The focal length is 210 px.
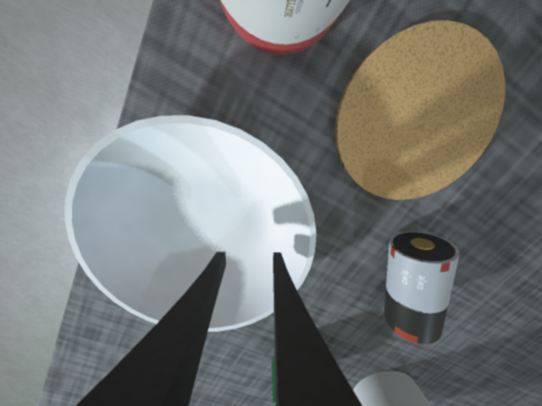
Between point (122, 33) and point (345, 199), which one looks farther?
point (122, 33)

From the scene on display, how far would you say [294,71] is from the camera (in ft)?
0.339

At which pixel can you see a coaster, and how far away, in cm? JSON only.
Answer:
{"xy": [420, 110], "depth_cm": 10.8}

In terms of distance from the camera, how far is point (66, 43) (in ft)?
1.917

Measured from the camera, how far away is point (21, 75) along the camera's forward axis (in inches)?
23.94

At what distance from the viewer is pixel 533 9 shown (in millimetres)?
98

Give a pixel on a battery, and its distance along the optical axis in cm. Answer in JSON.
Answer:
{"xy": [419, 285], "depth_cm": 11.6}

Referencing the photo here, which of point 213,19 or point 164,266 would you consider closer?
point 213,19

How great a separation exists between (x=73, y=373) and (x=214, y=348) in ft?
0.404

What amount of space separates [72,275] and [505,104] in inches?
49.07

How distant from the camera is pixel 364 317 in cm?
16.5

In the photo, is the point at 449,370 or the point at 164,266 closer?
the point at 164,266

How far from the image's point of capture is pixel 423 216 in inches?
5.29

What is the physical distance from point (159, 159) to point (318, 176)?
0.281 ft

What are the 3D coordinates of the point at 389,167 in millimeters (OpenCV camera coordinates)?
(67, -20, 118)

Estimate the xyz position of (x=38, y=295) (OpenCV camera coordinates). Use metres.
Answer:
(-0.983, 0.392, 0.892)

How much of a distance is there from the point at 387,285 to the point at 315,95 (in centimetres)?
12.5

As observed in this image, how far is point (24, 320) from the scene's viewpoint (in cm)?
94.0

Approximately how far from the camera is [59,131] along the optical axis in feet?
2.180

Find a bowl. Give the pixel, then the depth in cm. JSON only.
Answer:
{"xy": [186, 214], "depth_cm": 12.5}
